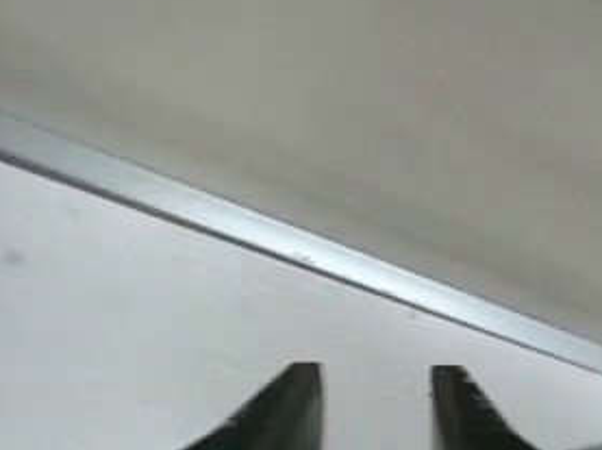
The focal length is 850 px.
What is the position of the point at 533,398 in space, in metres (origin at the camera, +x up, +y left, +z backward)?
(-0.107, -0.144, -0.505)

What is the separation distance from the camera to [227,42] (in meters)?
0.390

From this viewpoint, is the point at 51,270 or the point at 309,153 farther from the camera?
the point at 309,153

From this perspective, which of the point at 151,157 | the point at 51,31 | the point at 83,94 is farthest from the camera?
the point at 151,157

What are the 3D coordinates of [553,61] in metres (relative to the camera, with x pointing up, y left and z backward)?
(0.070, -0.109, -0.360)

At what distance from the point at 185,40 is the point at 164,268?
4.57 inches

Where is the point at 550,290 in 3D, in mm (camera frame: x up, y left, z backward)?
(-41, -158, -520)

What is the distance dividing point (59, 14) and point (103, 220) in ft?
0.332

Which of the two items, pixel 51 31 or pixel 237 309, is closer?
pixel 51 31

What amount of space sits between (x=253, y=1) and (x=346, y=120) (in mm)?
80

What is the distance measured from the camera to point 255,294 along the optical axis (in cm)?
45.7

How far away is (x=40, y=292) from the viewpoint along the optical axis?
40.8 cm

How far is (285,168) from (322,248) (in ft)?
0.181

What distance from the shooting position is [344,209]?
1.589 feet

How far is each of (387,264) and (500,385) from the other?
101mm

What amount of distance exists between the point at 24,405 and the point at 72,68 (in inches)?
6.30

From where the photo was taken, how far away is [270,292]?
1.514 ft

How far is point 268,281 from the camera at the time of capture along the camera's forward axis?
0.464 m

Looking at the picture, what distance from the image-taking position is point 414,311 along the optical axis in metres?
0.496

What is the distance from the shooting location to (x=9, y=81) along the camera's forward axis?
17.41 inches

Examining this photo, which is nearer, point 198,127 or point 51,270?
point 51,270

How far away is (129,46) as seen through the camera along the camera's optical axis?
0.404m

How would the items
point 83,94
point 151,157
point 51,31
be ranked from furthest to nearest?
1. point 151,157
2. point 83,94
3. point 51,31
